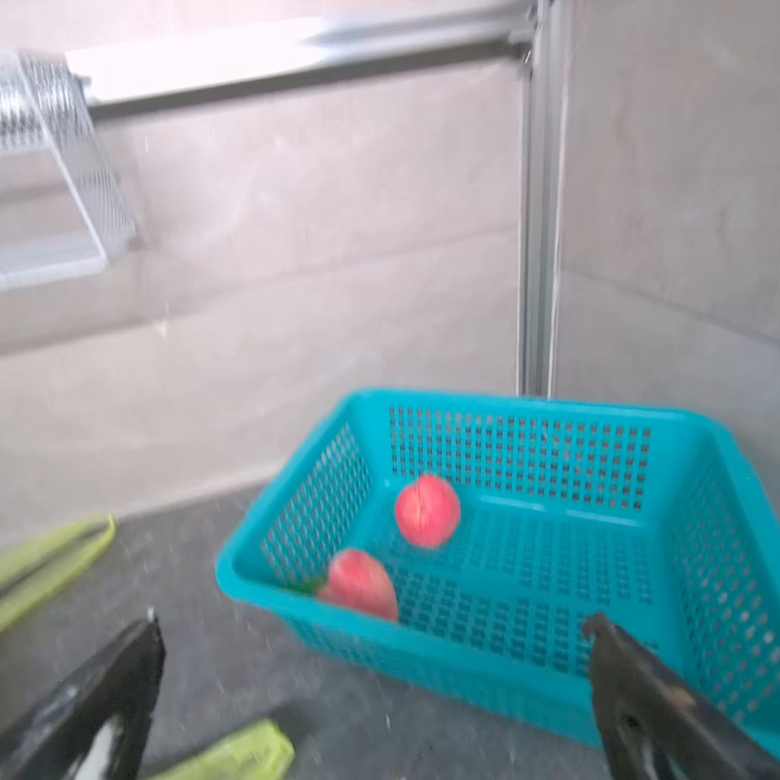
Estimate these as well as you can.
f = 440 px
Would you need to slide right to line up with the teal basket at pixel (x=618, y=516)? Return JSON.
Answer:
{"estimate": true}
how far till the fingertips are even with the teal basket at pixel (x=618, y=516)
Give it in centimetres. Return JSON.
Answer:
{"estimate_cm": 26.1}
